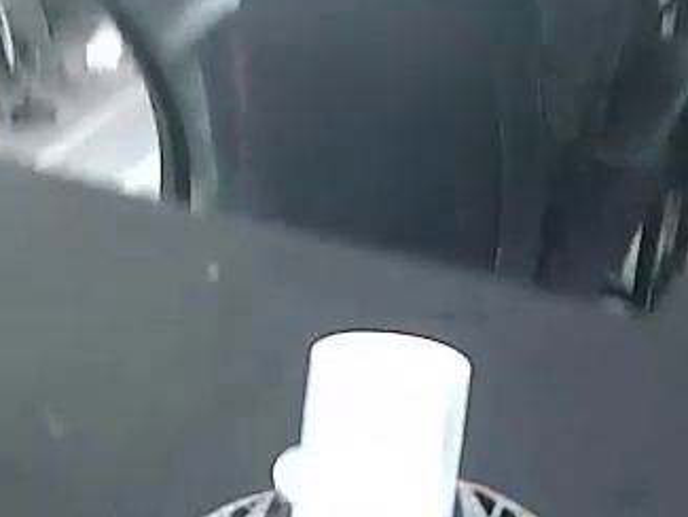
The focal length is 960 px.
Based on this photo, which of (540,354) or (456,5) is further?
(456,5)

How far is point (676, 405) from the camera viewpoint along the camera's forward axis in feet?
1.524

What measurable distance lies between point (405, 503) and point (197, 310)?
446 millimetres

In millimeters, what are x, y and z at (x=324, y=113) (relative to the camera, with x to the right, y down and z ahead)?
(-15, -115, 781)

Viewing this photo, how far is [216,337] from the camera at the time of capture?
0.533 m

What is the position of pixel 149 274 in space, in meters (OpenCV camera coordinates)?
(-0.115, 0.010, 0.578)

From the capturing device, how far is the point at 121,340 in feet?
1.773

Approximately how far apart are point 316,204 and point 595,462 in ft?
1.468

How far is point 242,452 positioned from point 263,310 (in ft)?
0.323

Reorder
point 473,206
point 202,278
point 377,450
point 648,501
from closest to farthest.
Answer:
point 377,450, point 648,501, point 202,278, point 473,206

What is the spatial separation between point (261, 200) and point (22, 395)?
38.4 cm

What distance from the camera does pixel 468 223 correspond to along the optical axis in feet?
2.652

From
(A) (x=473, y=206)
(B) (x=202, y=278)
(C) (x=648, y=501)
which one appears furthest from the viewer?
(A) (x=473, y=206)

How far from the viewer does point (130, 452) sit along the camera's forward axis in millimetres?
481

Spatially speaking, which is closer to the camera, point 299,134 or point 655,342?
point 655,342

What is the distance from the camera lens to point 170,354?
528 mm

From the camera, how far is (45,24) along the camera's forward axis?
2.270 metres

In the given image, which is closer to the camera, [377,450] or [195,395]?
[377,450]

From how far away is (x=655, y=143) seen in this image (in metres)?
0.837

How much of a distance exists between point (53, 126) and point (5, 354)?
1.563 metres

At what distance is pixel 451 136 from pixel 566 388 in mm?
319

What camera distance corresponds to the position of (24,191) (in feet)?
2.147

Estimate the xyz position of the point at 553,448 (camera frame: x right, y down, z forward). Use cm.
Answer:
(10.1, 9.1, 45.5)
